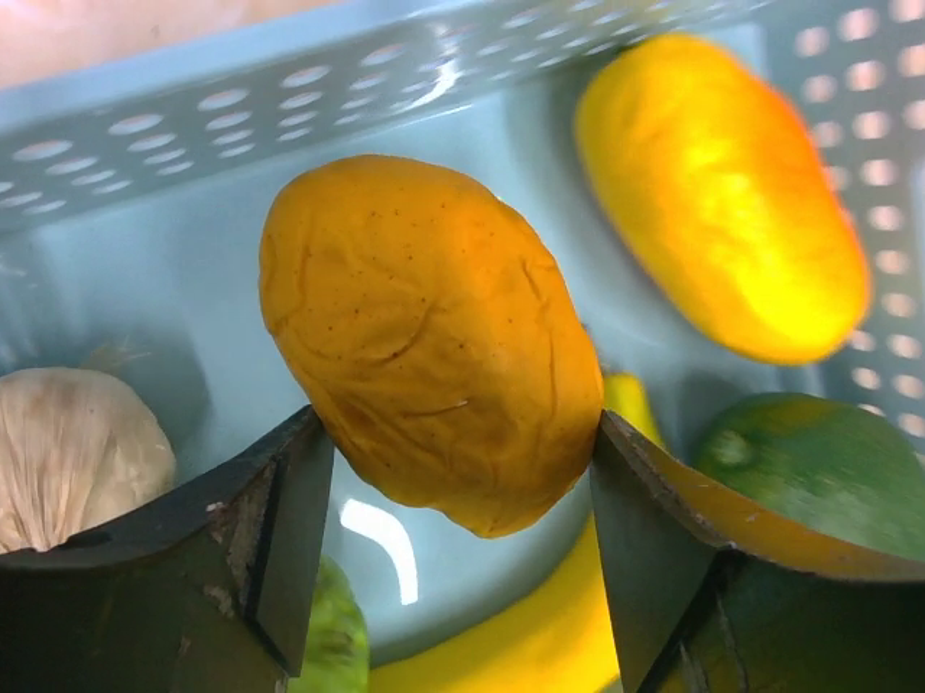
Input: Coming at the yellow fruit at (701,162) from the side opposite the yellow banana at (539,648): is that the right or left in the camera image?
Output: right
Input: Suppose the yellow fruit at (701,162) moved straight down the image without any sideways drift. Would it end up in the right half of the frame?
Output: yes
